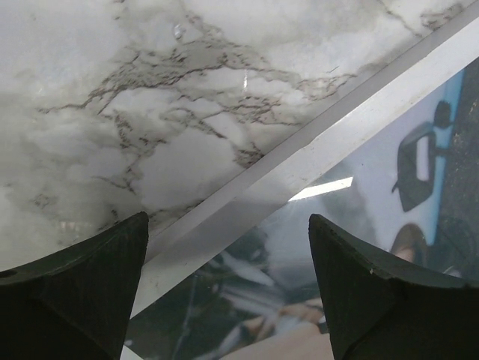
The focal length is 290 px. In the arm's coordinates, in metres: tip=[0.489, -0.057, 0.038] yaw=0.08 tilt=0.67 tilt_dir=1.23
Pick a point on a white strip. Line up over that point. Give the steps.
White strip: at (260, 190)
Going straight down, the gripper lands at: (226, 218)
Offset right in the picture ~ 0.018 m
Offset up in the picture ~ 0.014 m
Picture right, in the arm's axes = (cos(yaw), sin(yaw)) = (cos(0.08), sin(0.08)) = (0.997, 0.080)
Picture up, in the arm's axes = (-sin(yaw), cos(yaw)) = (-0.080, 0.997)
Move = offset right * picture right + offset up * picture up = 0.018 * (0.997, 0.080) + 0.014 * (-0.080, 0.997) = (0.017, 0.015) m
New position = tip + move = (0.489, -0.057) + (0.017, 0.015) = (0.506, -0.042) m
Length of the move = sqrt(0.017**2 + 0.015**2) = 0.023 m
Lined up already (within 0.02 m)? 0.023 >= 0.02, so no
